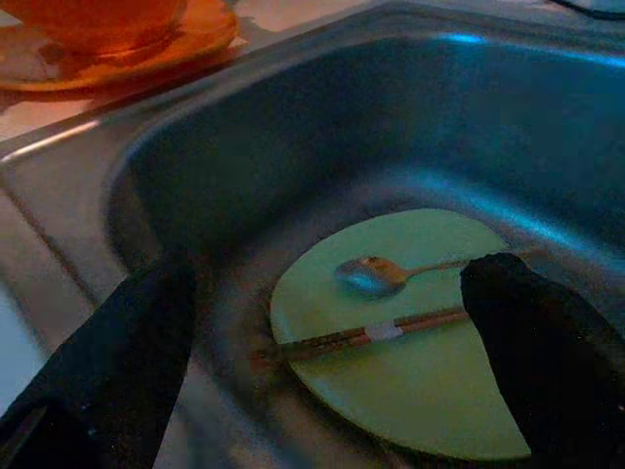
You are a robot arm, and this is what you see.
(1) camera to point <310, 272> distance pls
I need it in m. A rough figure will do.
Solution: ~0.34 metres
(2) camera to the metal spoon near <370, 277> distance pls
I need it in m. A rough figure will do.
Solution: ~0.32 metres
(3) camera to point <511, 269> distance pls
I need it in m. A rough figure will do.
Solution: ~0.09 metres
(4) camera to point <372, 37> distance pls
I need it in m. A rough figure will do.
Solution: ~0.35 metres
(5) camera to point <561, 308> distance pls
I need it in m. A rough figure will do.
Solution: ~0.07 metres
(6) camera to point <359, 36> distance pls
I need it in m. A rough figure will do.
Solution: ~0.34 metres
